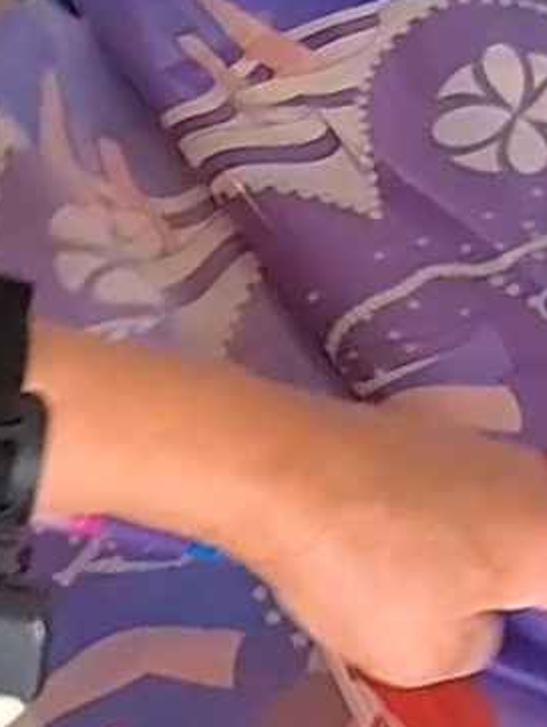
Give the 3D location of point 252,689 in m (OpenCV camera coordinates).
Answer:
(-0.007, 0.110, 0.409)

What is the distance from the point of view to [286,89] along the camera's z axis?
0.54 meters

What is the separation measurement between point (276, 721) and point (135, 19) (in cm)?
32.3

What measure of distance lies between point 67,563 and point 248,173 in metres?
0.18

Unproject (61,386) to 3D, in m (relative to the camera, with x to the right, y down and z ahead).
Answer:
(-0.048, 0.005, 0.273)

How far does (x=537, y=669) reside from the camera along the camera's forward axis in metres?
0.33

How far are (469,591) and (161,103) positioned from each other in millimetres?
306

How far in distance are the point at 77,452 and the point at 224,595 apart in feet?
0.56

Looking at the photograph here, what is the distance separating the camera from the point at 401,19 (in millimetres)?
575

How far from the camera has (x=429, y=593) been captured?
292 millimetres

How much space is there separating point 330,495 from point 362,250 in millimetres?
217

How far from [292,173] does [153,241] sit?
6.6 cm

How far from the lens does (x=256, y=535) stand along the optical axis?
0.29 metres

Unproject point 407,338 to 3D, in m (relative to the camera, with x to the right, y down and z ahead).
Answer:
(0.051, -0.010, 0.458)

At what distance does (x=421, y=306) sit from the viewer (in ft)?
1.54

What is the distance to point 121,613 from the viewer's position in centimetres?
42.8

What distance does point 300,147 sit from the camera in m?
0.52

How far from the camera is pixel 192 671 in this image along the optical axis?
414 millimetres
